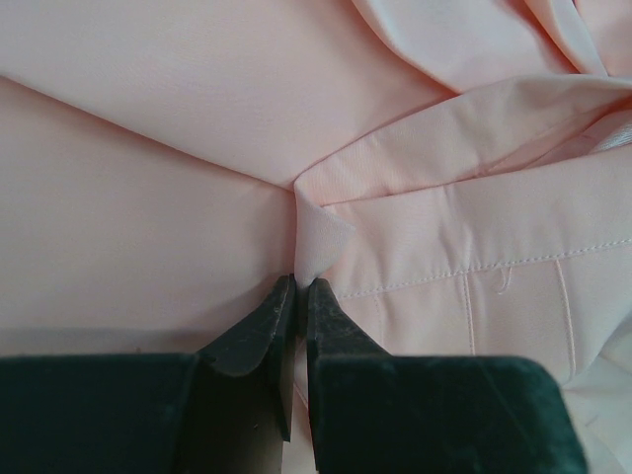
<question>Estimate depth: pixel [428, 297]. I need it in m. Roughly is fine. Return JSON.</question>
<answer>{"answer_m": 0.17}</answer>
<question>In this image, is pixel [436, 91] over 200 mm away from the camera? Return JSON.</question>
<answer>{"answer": false}</answer>
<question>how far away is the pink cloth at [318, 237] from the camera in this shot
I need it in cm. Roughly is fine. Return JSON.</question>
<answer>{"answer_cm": 14}</answer>
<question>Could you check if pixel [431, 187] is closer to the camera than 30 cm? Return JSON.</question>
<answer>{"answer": true}</answer>
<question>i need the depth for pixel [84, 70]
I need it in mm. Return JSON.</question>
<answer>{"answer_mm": 114}</answer>
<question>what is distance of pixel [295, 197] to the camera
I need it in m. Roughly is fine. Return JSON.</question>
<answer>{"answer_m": 0.15}</answer>
